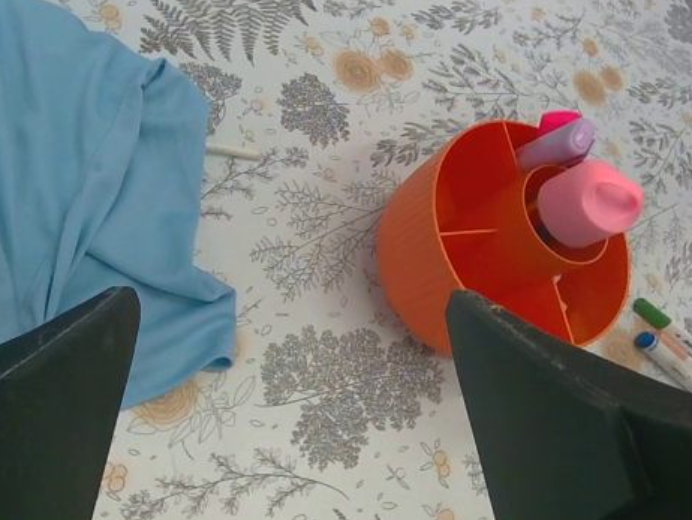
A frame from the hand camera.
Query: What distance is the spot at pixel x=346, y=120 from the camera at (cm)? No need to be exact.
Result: Depth: 45cm.
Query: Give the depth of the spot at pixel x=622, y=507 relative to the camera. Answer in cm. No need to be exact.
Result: Estimated at 8cm.
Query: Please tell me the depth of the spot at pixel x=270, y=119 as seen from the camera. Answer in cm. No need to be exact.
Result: 42cm, roughly.
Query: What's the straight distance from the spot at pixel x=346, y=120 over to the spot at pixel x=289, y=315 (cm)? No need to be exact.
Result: Approximately 16cm.
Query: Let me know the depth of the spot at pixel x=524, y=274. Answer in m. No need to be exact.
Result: It's 0.36m away.
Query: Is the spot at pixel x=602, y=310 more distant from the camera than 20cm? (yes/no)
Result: Yes
